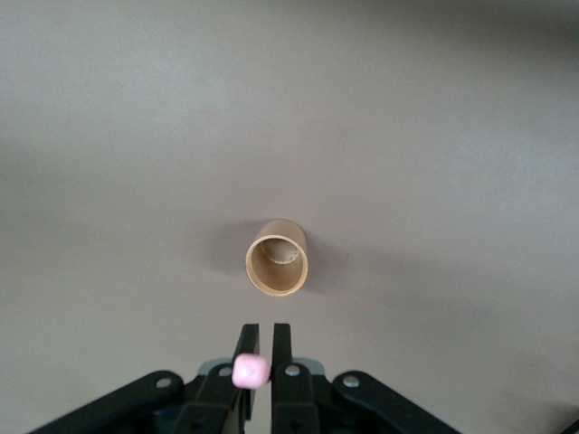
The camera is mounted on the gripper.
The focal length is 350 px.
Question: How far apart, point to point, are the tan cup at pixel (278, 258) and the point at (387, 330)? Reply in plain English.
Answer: The distance of the tan cup at pixel (278, 258) from the point at (387, 330) is about 224mm.

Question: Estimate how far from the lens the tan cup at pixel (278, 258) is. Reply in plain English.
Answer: The tan cup at pixel (278, 258) sits 556mm from the camera.

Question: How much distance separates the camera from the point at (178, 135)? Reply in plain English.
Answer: Seen from the camera, the point at (178, 135) lies at a depth of 538mm.

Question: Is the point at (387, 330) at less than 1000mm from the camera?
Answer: yes

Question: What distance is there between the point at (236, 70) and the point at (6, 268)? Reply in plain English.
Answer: From the point at (236, 70) to the point at (6, 268) it is 510mm.

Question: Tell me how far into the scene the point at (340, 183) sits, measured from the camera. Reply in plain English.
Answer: The camera is separated from the point at (340, 183) by 543mm.

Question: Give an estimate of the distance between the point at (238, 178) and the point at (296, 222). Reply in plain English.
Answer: The segment joining the point at (238, 178) and the point at (296, 222) has a length of 114mm.

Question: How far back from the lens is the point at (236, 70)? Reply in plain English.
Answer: The point at (236, 70) sits 518mm from the camera.

